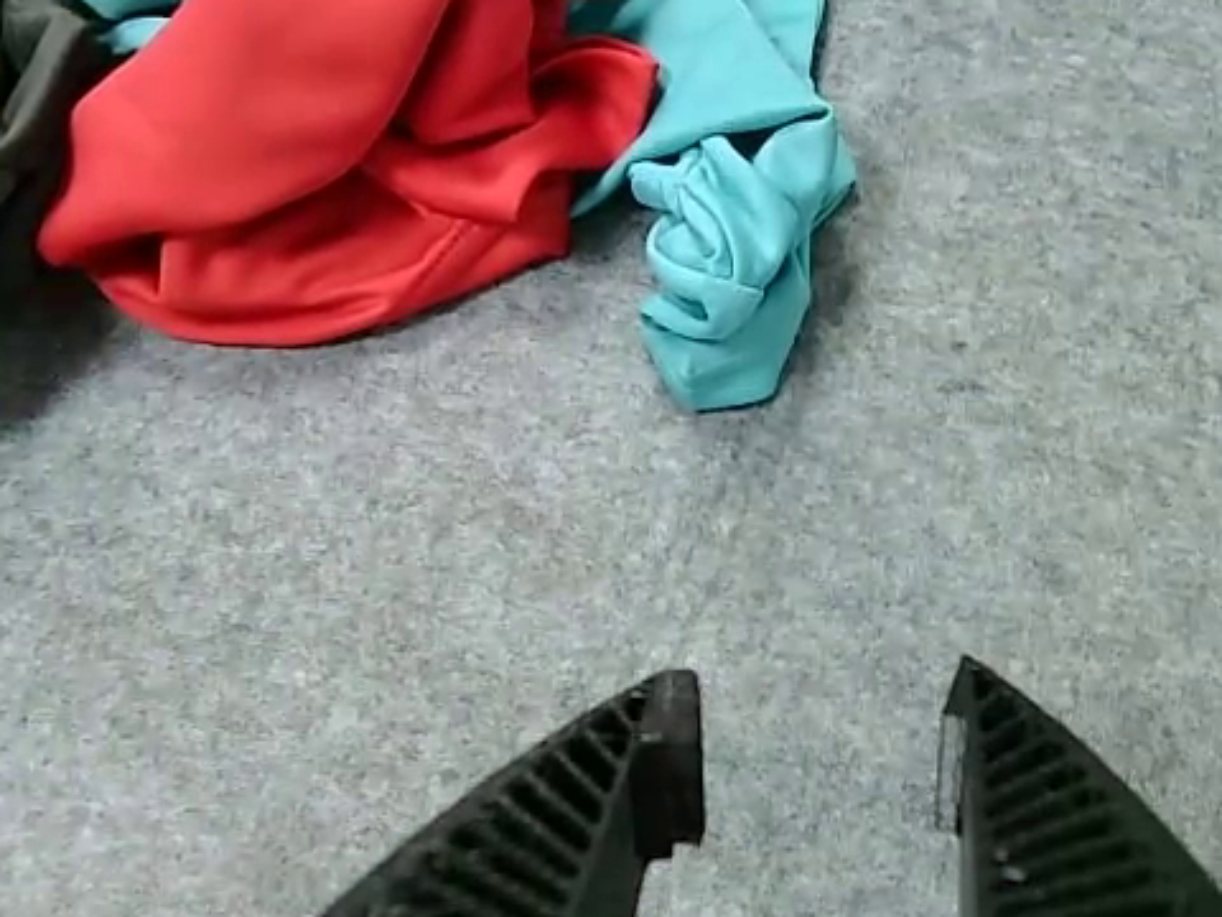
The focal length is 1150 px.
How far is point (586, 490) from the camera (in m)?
0.320
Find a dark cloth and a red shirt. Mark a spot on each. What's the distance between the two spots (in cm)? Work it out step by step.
Dark cloth: at (14, 42), depth ≈ 32.0 cm
Red shirt: at (342, 120), depth ≈ 30.6 cm
Gap across the image ≈ 10.0 cm
Depth gap = 32.0 − 30.6 = 1.4 cm
Total distance = √(gap across the image² + depth gap²) = √(10.0² + 1.4²) = 10.1 cm
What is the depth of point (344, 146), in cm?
31.1
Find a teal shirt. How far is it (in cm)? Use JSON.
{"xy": [724, 171], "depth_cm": 31.0}
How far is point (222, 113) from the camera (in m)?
0.299
